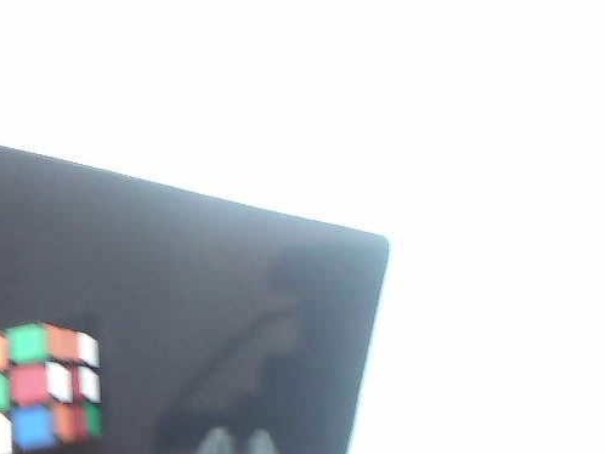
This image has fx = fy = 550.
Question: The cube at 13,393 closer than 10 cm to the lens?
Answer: No

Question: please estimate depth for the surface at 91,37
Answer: 37.2 cm

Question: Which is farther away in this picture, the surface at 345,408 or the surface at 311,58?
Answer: The surface at 311,58

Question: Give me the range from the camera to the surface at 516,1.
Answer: 37.4 cm

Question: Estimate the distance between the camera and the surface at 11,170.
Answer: 34.6 cm

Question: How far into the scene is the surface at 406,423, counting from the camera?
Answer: 30.5 cm

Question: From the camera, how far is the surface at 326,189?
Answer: 34.1 cm

